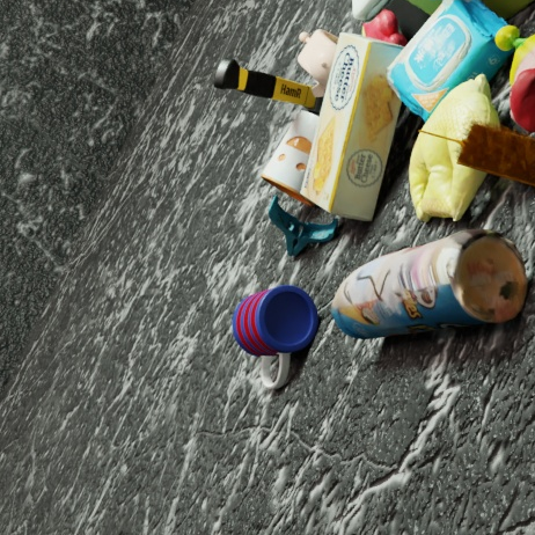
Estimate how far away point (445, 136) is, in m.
1.04
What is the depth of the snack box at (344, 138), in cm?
125.7
